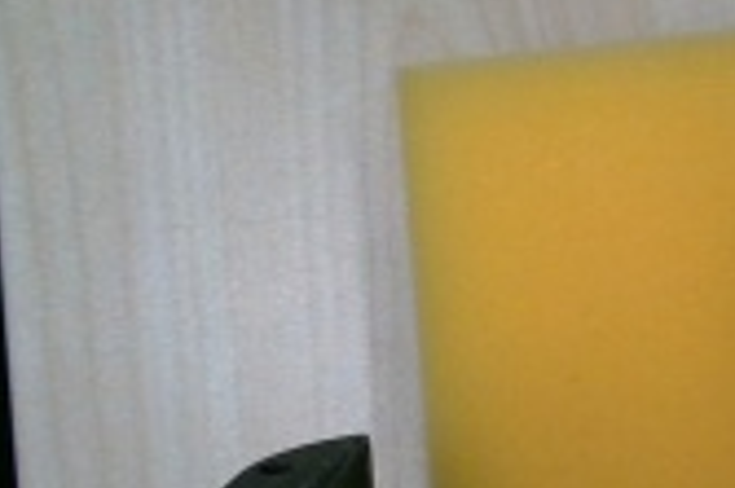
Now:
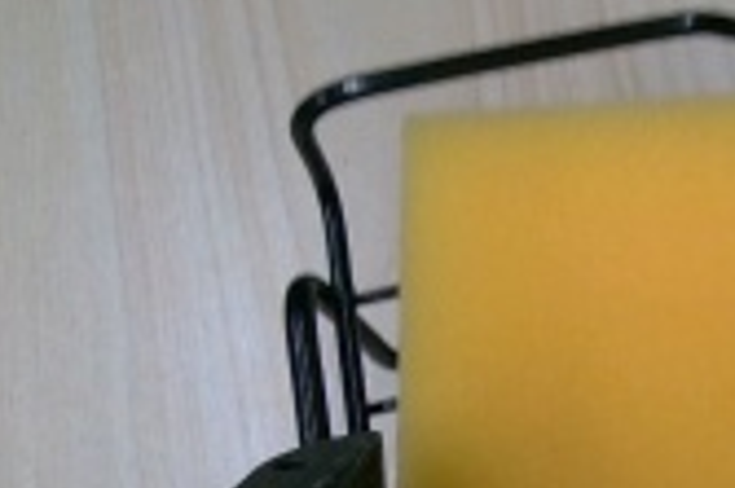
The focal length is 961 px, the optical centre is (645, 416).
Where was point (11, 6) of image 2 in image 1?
out of view
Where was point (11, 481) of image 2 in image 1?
out of view
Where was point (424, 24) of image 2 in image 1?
out of view
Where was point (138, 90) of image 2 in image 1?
out of view
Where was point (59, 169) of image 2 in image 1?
out of view
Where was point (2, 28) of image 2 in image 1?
out of view
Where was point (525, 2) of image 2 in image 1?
out of view
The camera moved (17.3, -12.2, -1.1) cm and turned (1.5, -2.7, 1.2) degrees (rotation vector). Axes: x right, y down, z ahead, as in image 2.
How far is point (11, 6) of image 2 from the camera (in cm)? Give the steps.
Match in image 1: out of view, so can't triangulate
Estimated depth ≈ 19.8 cm
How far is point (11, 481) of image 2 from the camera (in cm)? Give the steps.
Match in image 1: out of view, so can't triangulate
Estimated depth ≈ 17.6 cm
